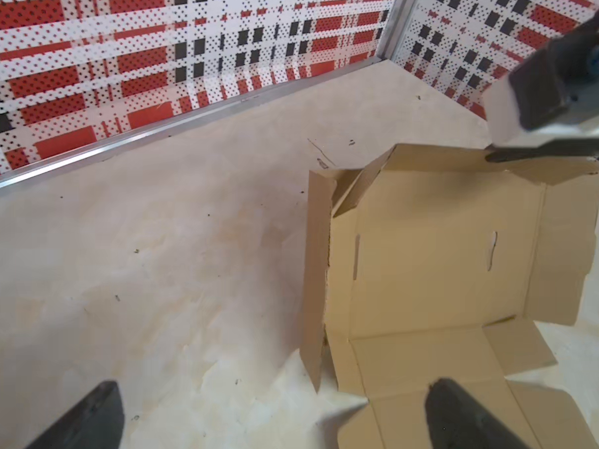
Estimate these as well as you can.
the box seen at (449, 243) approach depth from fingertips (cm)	20
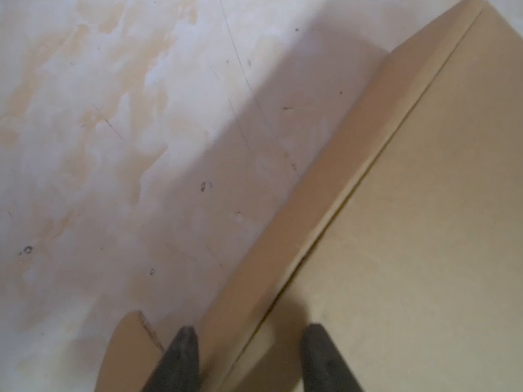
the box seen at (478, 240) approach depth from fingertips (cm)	2
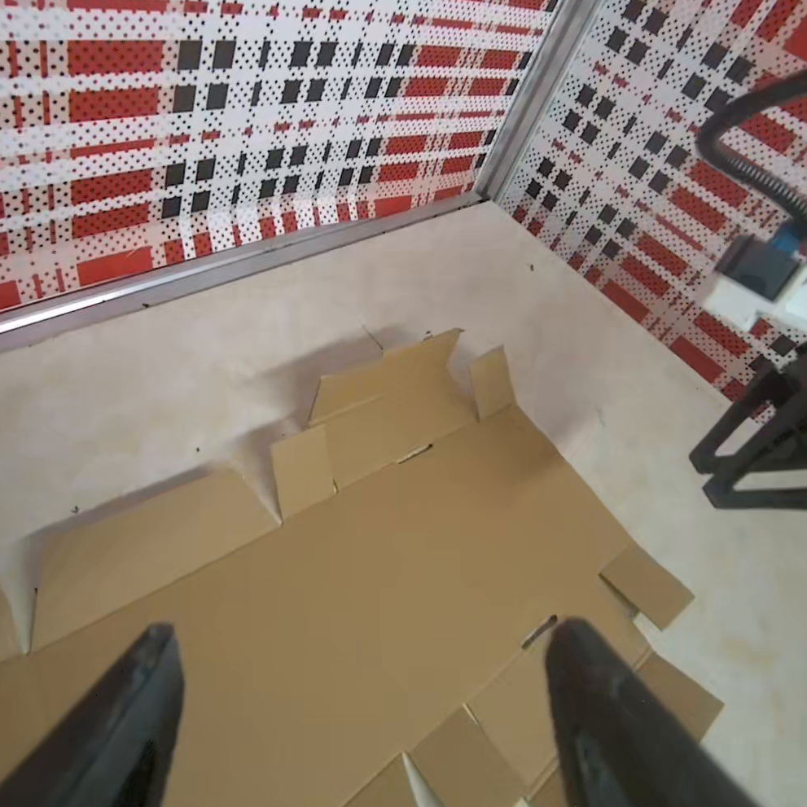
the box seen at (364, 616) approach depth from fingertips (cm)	18
